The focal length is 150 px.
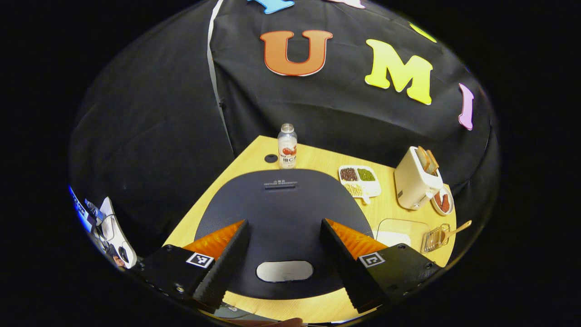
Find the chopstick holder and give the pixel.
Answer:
(433, 238)

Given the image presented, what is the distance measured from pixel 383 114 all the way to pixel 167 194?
1167 mm

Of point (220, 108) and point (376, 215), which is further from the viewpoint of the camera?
point (220, 108)

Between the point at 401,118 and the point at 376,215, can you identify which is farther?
the point at 401,118

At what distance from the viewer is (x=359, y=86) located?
45.4 centimetres

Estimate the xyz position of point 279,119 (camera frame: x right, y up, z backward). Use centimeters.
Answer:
(-4.9, 23.6, -64.1)

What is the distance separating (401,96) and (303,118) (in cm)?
46.0

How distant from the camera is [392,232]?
0.29 m

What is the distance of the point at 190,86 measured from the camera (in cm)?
48.7

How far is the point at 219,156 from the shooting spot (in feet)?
2.84

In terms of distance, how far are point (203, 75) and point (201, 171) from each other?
2.096ft

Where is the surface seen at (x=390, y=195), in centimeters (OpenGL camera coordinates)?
(34.3, -12.3, -39.8)

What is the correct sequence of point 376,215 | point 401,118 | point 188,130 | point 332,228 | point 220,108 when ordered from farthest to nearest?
point 220,108
point 188,130
point 401,118
point 376,215
point 332,228

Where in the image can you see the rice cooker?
(283, 218)

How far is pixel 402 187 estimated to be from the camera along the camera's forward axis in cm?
35.3

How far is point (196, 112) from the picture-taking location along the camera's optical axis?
59.8cm

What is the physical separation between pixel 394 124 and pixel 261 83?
62.7 cm

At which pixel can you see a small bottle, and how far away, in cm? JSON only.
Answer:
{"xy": [287, 146], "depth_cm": 41.1}

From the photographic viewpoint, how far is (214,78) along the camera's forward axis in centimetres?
57.4

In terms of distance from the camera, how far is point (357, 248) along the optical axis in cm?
8.7

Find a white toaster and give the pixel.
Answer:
(415,181)

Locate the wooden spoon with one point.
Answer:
[456,228]

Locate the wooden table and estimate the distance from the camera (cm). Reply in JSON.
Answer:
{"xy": [317, 159], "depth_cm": 55.0}
